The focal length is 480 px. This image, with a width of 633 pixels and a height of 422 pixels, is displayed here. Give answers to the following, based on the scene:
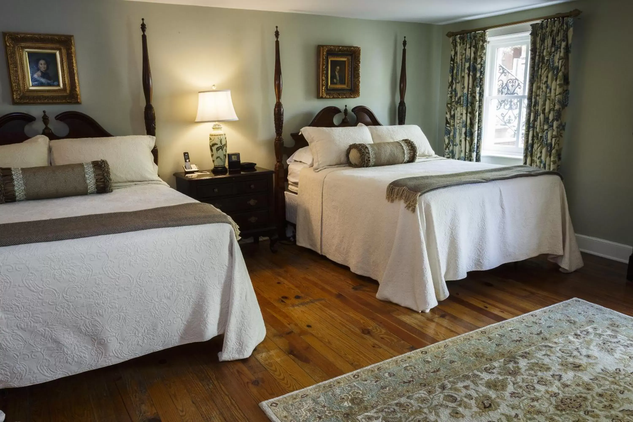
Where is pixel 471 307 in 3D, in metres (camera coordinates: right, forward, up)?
(0.99, 3.10, -0.62)

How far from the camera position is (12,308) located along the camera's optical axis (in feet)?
6.60

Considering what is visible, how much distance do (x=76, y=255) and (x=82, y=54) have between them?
2256mm

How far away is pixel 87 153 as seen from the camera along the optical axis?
11.0 ft

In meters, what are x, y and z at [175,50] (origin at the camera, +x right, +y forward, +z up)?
(-1.18, 4.05, 1.35)

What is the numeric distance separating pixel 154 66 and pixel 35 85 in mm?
888

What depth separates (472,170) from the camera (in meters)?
3.72

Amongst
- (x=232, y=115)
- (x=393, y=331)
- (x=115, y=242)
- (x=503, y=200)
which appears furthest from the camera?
(x=232, y=115)

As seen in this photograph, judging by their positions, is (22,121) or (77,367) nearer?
(77,367)

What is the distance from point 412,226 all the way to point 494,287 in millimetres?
903

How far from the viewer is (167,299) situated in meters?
2.32

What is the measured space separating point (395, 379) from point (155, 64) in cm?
314

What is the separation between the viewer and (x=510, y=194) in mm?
3424

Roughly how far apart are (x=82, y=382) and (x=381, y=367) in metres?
1.43

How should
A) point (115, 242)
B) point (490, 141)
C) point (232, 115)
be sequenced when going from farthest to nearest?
point (490, 141)
point (232, 115)
point (115, 242)

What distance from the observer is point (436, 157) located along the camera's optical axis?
4547mm

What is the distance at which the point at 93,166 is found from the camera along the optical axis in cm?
314

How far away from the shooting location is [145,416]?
203 centimetres

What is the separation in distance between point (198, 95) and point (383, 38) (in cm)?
212

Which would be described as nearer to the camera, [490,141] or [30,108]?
[30,108]

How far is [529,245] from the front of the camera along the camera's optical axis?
3.60m

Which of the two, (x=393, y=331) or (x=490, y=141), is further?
(x=490, y=141)

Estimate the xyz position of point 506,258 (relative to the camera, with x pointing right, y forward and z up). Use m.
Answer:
(1.37, 3.50, -0.35)
